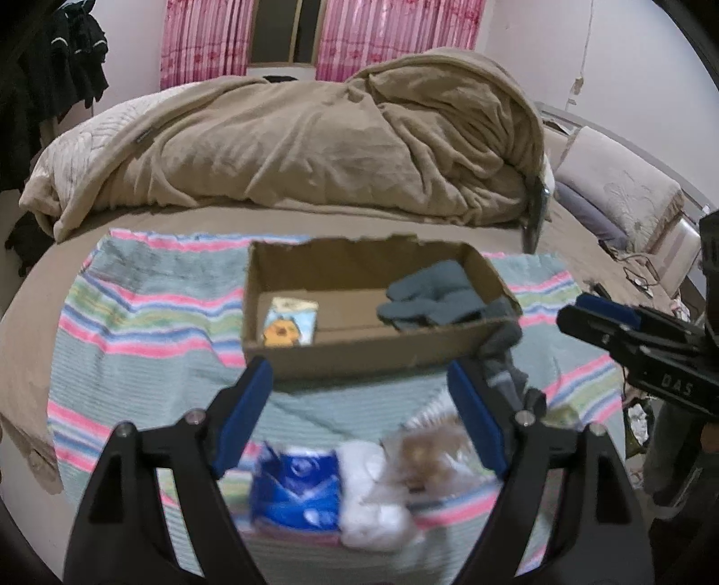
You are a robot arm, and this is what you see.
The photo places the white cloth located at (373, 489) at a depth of 144mm.
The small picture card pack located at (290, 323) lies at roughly 237mm from the camera.
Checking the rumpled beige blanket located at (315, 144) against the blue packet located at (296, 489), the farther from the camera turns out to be the rumpled beige blanket.
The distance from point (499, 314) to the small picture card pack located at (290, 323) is 200mm.
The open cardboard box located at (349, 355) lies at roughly 204mm from the camera.
